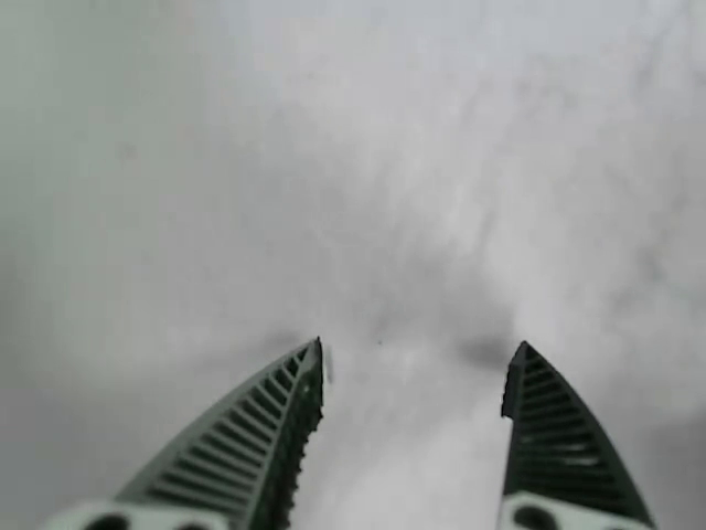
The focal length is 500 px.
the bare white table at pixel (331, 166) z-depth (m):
0.123
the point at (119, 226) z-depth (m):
0.129
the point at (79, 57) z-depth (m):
0.123
